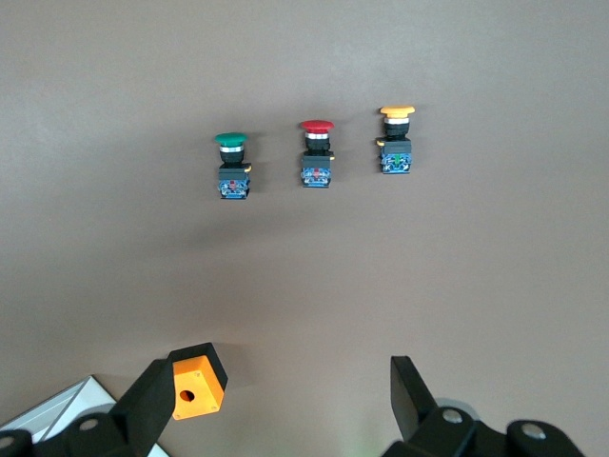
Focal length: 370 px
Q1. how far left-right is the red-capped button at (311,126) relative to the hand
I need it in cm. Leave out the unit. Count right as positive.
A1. +1.9

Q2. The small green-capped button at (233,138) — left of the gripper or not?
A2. Yes

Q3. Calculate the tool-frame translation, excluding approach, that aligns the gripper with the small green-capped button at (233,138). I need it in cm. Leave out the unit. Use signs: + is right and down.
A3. (-7.2, -13.5)

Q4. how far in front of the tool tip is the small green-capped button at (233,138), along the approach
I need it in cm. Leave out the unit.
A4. 28.7

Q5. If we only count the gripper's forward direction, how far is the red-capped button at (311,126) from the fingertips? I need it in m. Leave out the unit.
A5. 0.281

